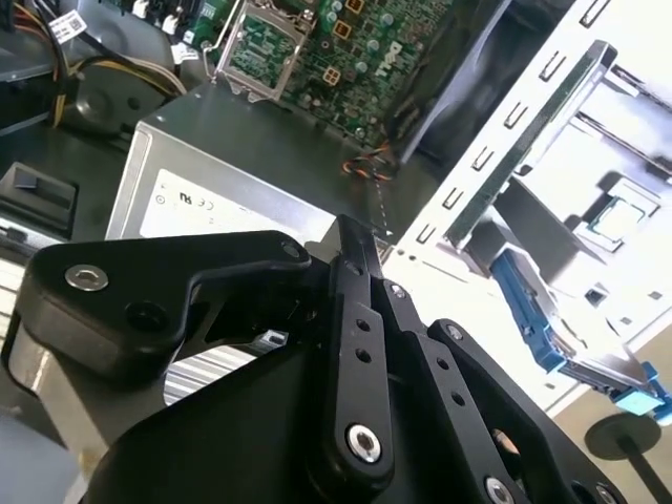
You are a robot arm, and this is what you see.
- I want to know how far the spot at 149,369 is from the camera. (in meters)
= 0.07
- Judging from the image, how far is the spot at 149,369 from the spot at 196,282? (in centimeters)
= 2
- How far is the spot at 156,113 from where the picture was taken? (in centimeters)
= 21
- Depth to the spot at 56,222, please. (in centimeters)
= 22
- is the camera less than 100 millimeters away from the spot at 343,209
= No.
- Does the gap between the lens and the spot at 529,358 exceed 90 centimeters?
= No.
